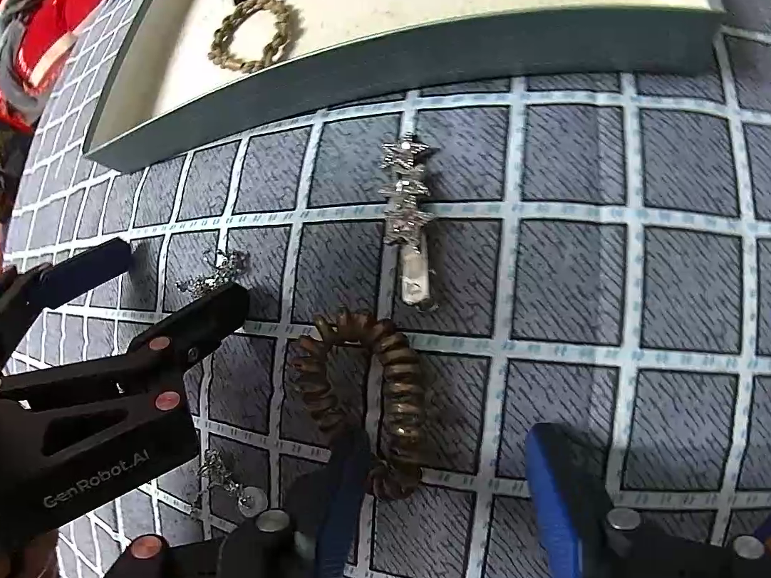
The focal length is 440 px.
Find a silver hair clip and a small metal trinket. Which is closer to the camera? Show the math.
Silver hair clip: at (403, 157), depth: about 13.9 cm
Small metal trinket: at (229, 263), depth: about 16.2 cm
Comparison: 13.9 < 16.2
Answer: silver hair clip
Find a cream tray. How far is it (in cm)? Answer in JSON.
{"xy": [387, 13], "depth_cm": 15.0}
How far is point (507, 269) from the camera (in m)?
0.132
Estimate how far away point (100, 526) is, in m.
0.186
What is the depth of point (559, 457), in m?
0.097
